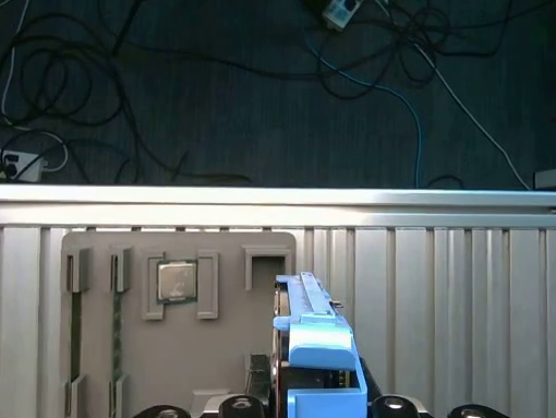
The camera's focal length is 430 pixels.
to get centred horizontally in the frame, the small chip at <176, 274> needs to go right.
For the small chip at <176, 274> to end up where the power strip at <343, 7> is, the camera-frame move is 26.5 cm right, 64.8 cm up and 88.9 cm forward.
